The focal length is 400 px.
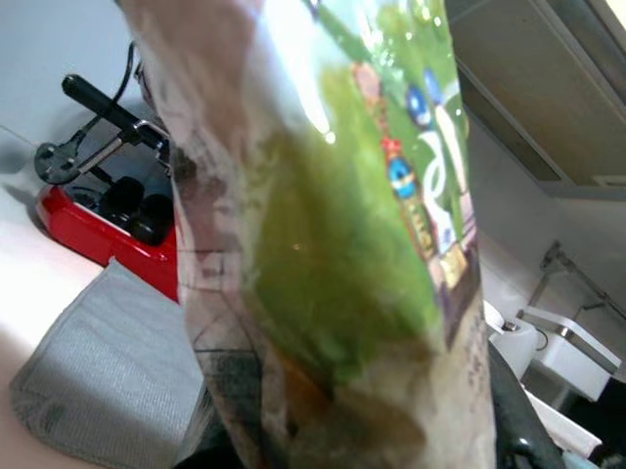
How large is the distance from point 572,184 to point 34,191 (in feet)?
3.165

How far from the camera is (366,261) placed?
53 millimetres

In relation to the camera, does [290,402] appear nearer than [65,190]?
Yes

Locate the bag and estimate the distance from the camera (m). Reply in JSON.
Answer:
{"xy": [324, 224], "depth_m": 0.052}

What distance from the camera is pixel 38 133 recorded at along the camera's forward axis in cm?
57.0

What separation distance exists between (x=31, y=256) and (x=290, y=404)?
0.367 m

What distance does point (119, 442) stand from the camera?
0.619 feet

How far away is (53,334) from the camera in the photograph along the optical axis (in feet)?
0.796

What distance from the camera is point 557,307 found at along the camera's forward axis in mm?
926

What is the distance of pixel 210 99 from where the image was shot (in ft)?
0.173

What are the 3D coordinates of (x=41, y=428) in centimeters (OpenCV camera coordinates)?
(-11.7, 8.6, 17.2)

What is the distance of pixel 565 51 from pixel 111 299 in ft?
2.074

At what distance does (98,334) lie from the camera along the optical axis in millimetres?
273

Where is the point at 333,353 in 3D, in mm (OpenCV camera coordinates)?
(3, 17, 56)

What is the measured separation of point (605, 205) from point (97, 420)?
962 millimetres

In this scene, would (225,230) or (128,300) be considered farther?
(128,300)

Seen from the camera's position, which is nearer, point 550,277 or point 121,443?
point 121,443

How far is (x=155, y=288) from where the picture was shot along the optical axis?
444mm
